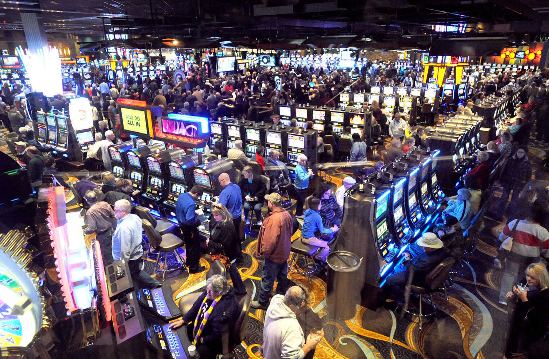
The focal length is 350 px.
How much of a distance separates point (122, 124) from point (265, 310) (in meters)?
5.78

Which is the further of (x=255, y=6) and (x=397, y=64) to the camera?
(x=397, y=64)

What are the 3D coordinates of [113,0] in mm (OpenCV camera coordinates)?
(-3327, -3692, 7256)

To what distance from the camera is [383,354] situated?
4.27 m

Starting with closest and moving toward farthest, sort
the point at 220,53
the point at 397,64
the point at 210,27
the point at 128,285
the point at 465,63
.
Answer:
the point at 128,285, the point at 210,27, the point at 465,63, the point at 220,53, the point at 397,64

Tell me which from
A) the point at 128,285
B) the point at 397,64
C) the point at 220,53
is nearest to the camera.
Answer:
the point at 128,285

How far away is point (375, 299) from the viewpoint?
4937 millimetres

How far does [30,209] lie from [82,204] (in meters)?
4.73

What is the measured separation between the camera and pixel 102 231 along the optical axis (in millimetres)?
5260

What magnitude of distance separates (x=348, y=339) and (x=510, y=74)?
26465 millimetres

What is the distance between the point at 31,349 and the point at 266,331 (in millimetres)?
1887

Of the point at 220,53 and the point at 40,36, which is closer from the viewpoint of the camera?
the point at 40,36

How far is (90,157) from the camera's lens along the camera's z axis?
30.1 feet

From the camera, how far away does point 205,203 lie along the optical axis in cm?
674

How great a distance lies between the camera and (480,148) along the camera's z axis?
981 centimetres

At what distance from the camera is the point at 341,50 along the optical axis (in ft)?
93.3

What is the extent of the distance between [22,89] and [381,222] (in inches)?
882

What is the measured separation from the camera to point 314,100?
53.7 ft

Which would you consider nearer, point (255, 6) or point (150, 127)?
point (255, 6)

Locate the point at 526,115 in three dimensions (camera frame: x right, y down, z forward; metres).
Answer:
(7.39, -1.87, 10.44)

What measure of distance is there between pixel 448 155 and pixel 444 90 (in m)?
10.6

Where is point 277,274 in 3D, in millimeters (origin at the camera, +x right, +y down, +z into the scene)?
(41, 1356, 5038)

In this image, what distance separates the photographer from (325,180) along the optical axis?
9.38 metres
